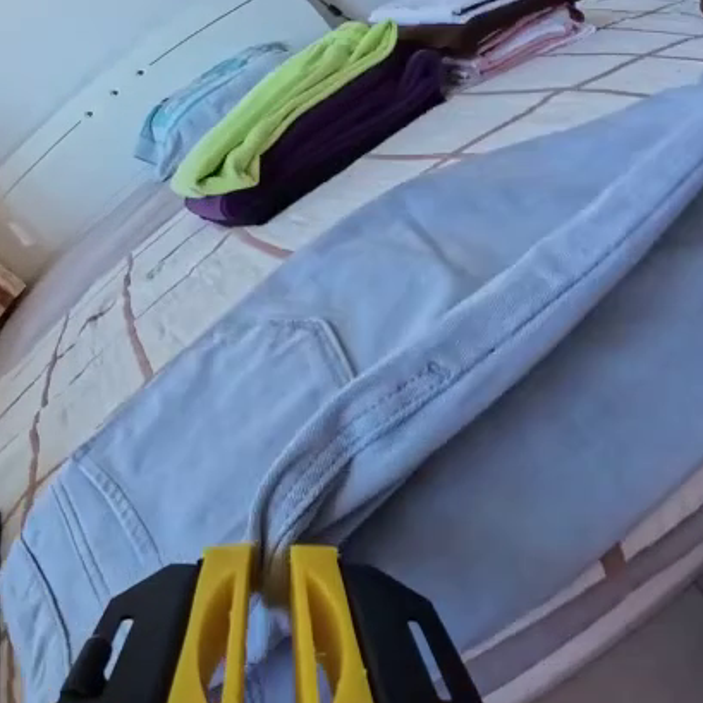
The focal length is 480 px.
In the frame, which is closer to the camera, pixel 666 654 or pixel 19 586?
pixel 19 586

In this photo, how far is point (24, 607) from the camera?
0.837 ft

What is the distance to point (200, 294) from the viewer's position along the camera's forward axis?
65.7 cm

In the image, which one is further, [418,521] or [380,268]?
[380,268]

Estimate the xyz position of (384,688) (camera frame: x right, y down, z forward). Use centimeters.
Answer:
(0.8, 5.6, 6.9)

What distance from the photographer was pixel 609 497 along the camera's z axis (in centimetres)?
24.9

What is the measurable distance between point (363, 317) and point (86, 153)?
2683 millimetres

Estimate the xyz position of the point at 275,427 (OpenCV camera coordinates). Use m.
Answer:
(-0.045, 0.044, 0.285)

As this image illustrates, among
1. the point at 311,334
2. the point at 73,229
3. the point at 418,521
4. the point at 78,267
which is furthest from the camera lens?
the point at 73,229

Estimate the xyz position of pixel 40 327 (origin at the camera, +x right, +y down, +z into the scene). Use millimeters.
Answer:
(-931, -145, 1321)

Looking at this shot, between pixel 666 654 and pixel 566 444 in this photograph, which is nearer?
pixel 566 444

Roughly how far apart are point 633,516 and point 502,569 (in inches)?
3.55

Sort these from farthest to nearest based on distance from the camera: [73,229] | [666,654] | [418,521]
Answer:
[73,229], [666,654], [418,521]

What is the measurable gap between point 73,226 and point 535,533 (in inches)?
111.63

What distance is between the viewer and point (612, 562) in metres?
0.25

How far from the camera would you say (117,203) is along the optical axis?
246.2 cm

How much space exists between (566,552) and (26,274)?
2.90 metres

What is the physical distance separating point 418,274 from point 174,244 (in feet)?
2.47

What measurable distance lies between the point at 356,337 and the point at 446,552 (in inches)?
5.62

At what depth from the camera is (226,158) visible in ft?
2.30

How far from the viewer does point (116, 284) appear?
101.9 centimetres

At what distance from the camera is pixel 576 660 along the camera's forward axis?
0.27 metres

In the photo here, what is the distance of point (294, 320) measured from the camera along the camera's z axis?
0.35 meters
